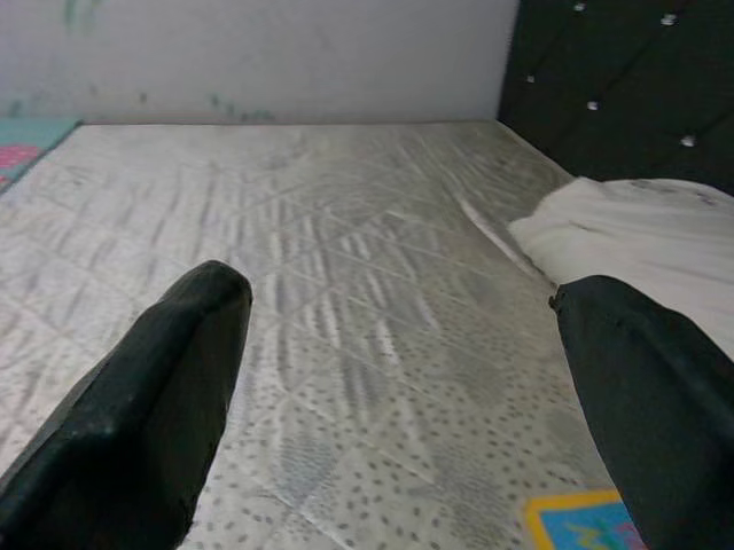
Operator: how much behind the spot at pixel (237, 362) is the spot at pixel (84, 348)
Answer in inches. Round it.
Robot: 20
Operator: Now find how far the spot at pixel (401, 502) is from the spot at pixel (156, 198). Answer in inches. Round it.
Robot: 30
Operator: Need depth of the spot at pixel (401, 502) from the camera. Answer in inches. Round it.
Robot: 18
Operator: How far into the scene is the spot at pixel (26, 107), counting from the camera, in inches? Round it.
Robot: 49
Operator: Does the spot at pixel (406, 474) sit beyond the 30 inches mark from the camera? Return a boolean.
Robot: False
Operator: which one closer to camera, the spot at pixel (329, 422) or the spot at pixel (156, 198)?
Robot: spot at pixel (329, 422)
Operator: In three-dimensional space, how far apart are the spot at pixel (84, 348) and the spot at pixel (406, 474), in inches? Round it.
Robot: 17
